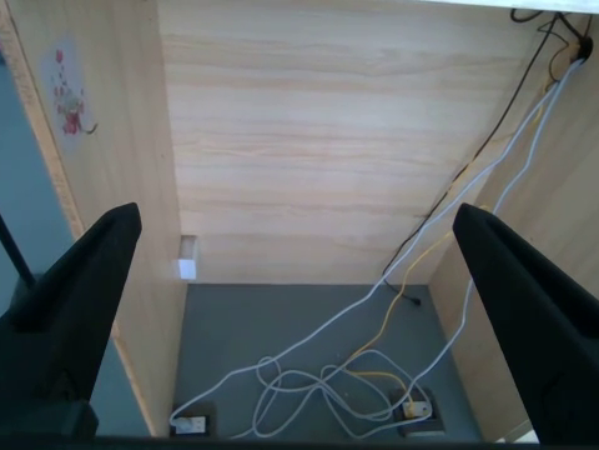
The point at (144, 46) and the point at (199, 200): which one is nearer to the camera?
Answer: point at (144, 46)
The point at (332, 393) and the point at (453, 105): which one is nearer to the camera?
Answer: point at (453, 105)
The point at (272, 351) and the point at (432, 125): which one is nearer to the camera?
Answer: point at (432, 125)
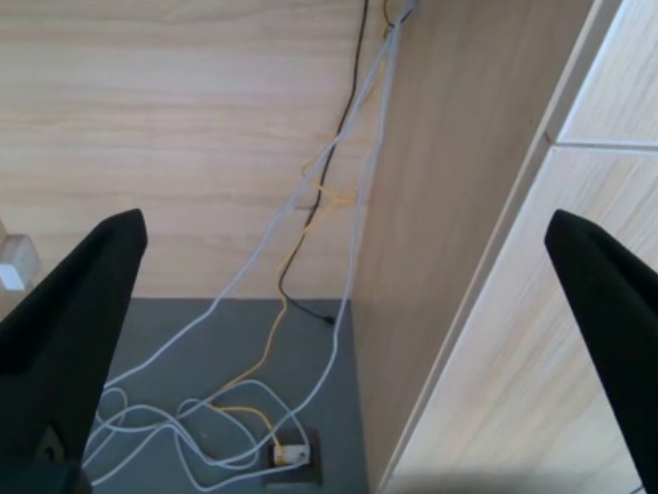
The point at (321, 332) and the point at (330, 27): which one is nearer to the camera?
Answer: point at (330, 27)
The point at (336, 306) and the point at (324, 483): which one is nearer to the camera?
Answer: point at (324, 483)
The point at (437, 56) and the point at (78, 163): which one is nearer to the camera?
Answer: point at (437, 56)
